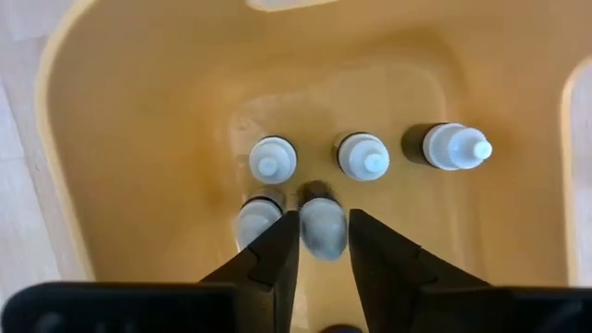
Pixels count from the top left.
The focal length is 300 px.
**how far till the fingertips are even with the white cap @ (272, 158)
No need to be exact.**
About 1 centimetre, forward only.

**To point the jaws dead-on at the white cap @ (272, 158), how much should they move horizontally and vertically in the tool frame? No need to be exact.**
You'd move 2 centimetres to the left and 2 centimetres up.

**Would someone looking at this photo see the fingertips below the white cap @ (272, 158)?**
Yes.

